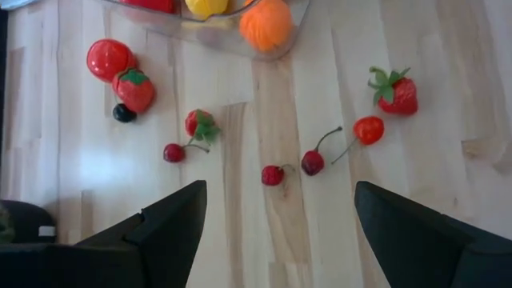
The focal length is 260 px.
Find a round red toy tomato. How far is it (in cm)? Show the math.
Position in the image: (110, 58)
Endpoints: (89, 70), (127, 47)
Size in pixels = sqrt((127 - 89)**2 + (70 - 47)**2) = 44 px
Real size ~ 5.3 cm
Depth = focal length * real size / size in pixels = 260 * 5.3 / 44 = 31.3 cm
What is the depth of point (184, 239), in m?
0.082
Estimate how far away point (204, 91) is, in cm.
30.2
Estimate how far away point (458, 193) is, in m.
0.210
